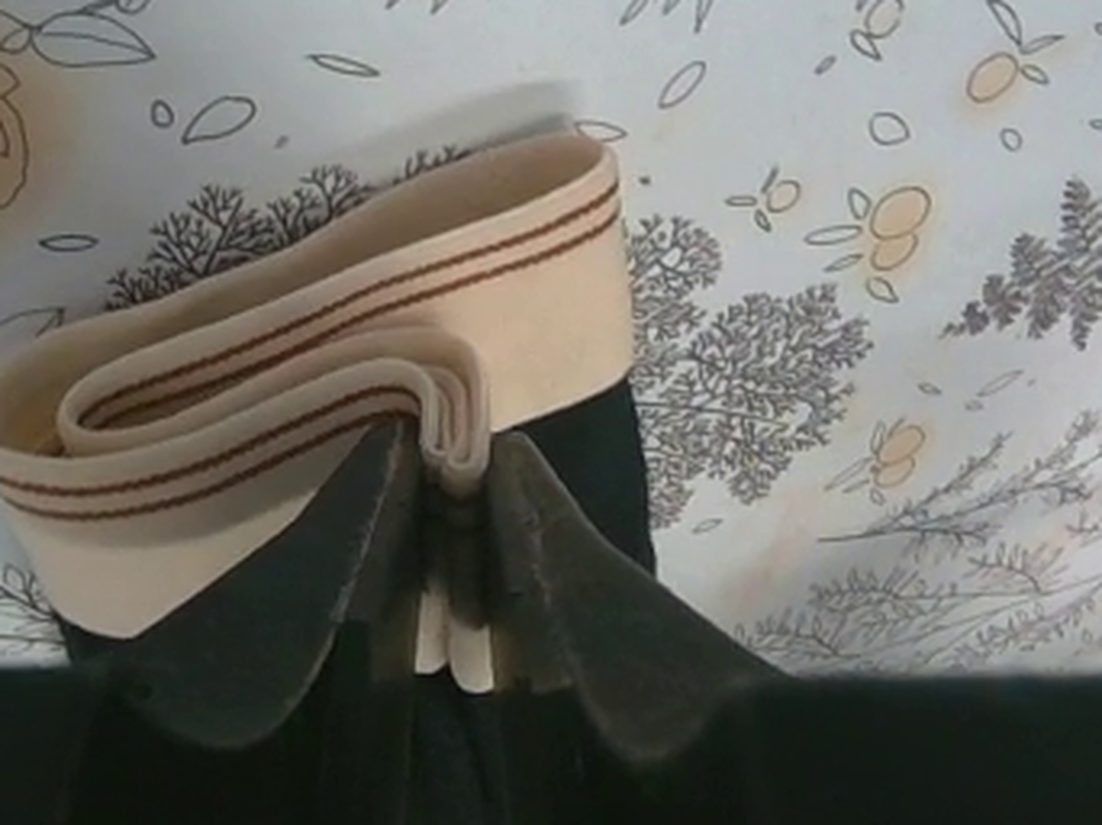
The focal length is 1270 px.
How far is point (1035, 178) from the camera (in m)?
0.202
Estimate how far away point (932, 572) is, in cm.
27.2
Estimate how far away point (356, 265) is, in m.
0.152
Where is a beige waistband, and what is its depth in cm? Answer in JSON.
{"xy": [153, 436], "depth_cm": 14.5}
